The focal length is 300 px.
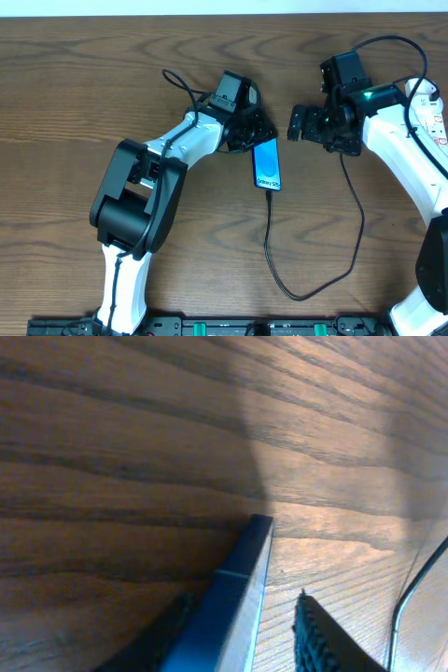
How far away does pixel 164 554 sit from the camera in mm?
87

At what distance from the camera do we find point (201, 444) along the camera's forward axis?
84 mm

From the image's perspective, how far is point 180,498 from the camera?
0.278 feet

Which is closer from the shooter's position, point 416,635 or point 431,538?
point 431,538

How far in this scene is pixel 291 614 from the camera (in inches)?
5.29

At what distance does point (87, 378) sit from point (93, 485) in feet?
0.075

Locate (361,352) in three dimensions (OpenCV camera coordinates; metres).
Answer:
(0.052, -0.057, 0.109)

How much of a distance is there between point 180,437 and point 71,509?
3.1 cm

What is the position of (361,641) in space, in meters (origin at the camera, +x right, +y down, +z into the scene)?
(0.090, 0.090, 0.192)

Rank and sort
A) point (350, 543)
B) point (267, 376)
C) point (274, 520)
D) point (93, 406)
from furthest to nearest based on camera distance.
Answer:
1. point (350, 543)
2. point (274, 520)
3. point (267, 376)
4. point (93, 406)

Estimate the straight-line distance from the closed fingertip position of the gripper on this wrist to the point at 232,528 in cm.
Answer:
2.6

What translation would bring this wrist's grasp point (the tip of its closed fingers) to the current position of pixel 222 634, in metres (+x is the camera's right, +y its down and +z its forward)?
(-0.006, -0.007, -0.033)

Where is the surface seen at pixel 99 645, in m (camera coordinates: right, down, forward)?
(-0.034, 0.038, 0.084)

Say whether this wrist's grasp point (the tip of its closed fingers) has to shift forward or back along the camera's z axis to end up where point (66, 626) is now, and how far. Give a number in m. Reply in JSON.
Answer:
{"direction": "back", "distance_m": 0.017}

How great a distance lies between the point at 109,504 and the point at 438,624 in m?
0.354

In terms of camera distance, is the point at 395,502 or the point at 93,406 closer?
the point at 93,406

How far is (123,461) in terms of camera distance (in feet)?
0.241

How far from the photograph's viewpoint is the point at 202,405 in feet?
0.264

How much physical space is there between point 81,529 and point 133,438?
0.025m

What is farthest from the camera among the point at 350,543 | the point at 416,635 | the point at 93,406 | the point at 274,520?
the point at 416,635

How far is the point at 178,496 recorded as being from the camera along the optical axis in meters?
0.084

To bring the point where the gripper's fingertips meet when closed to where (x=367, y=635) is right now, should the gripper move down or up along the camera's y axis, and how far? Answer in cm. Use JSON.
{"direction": "down", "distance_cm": 5.4}

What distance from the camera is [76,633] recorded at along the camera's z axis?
0.079 meters

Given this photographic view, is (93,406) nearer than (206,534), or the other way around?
(93,406)

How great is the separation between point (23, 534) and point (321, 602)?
12.8cm

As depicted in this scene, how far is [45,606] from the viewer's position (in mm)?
73

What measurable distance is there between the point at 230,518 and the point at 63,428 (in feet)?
0.170
